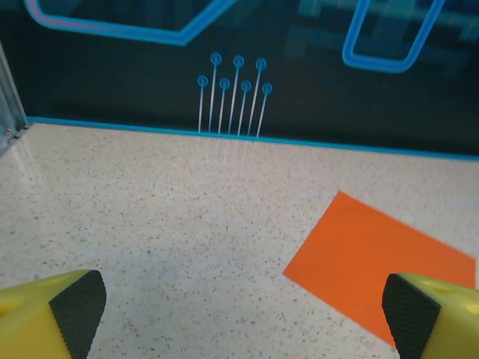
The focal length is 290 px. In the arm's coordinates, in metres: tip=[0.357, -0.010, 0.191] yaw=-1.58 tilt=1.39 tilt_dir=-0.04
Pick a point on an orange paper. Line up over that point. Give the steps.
Orange paper: at (356, 244)
Where the gripper would land: below the image
Offset right in the image ≈ 0.172 m
Offset up in the image ≈ 0.190 m
Image right, in the arm's axes = (cos(yaw), sin(yaw)) = (cos(-1.58), sin(-1.58)) = (-0.009, -1.000)
Image up, in the arm's axes = (-sin(yaw), cos(yaw)) = (1.000, -0.009)
Move = offset right * image right + offset up * image up = 0.172 * (-0.009, -1.000) + 0.190 * (1.000, -0.009) = (0.188, -0.174) m
Target = tip + move = (0.357, -0.010) + (0.188, -0.174) = (0.545, -0.184) m
Length of the move = sqrt(0.188^2 + (-0.174)^2) = 0.256 m
Lined up before the move (within 0.02 m)? 0.256 >= 0.02, so no
